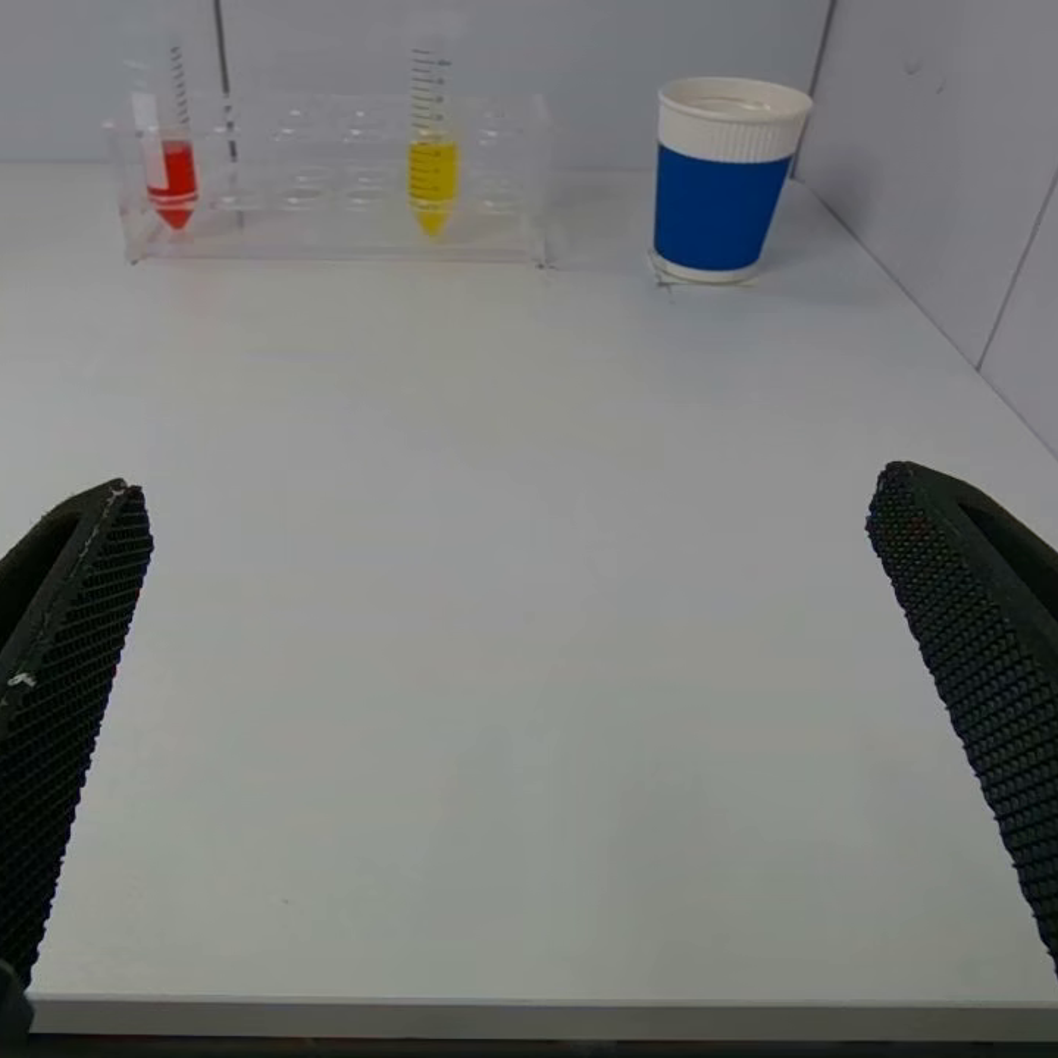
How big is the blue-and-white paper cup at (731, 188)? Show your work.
True size ≈ 11.0 cm
Edge pixels: (727, 280), (737, 78)
Apparent size = √((737 − 727)² + (280 − 78)²) = 202 px
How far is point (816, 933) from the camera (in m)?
0.230
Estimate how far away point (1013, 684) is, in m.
0.092
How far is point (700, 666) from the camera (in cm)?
30.1
